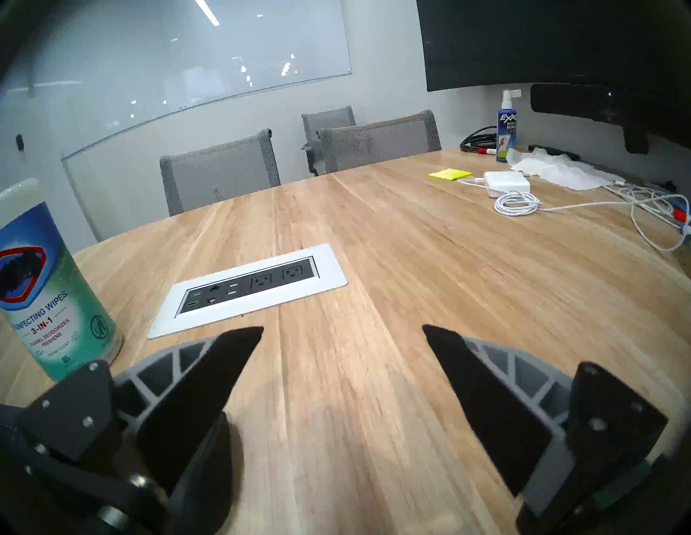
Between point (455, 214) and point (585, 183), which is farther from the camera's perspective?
point (585, 183)

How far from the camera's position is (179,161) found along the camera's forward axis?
35.77 inches

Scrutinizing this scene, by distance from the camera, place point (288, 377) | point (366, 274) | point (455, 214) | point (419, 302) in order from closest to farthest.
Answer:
1. point (288, 377)
2. point (419, 302)
3. point (366, 274)
4. point (455, 214)

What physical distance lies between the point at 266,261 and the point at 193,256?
16.8 centimetres

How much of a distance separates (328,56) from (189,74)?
3.910 feet

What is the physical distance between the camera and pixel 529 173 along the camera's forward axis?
21.87 inches

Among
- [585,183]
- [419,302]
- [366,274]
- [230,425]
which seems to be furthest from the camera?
[585,183]

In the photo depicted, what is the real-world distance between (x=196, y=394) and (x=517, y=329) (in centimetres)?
24.2

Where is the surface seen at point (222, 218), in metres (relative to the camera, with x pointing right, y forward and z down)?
(-0.300, 0.641, -0.106)

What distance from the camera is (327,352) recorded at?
0.23 m

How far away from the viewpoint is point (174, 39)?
1711 millimetres

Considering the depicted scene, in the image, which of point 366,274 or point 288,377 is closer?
point 288,377

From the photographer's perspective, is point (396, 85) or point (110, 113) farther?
point (110, 113)

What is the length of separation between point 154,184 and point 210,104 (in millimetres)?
870

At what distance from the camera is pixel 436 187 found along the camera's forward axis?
56.7 centimetres

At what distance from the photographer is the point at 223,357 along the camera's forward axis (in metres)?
0.09

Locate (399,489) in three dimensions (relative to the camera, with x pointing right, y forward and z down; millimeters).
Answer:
(33, 131, 131)

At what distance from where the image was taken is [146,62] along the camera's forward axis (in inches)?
67.69

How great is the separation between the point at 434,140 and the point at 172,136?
86.85 inches

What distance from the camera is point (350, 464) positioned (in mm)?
148

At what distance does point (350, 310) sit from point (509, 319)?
0.15 meters

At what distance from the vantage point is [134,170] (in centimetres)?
206.5

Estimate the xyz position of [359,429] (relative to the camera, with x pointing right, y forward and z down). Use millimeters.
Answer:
(12, 167, 114)
